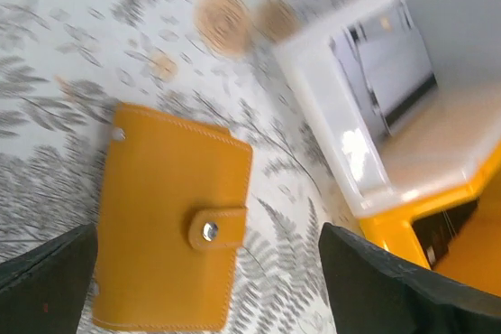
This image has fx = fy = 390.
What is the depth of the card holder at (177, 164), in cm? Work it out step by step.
Physical size ≈ 10.7 cm
Edges: (160, 331), (182, 119)
Apparent size = √((182 - 160)² + (331 - 119)²) = 213 px
Depth = focal length · physical size / apparent size = 390 · 10.7 / 213 = 19.6 cm
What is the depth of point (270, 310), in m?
0.249
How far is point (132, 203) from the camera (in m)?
0.185
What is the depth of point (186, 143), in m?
0.200
